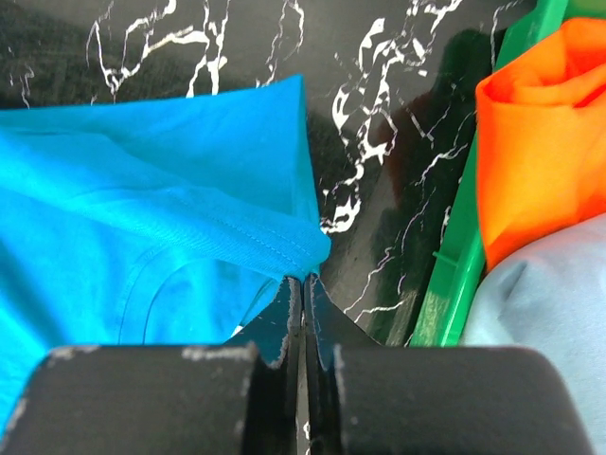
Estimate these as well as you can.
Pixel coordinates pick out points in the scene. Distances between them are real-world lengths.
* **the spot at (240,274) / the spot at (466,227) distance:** 6.1 inches
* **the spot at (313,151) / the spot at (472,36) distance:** 5.5 inches
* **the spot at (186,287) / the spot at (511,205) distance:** 8.0 inches
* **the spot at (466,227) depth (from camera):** 9.7 inches
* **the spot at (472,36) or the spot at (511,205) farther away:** the spot at (472,36)
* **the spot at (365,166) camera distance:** 10.6 inches
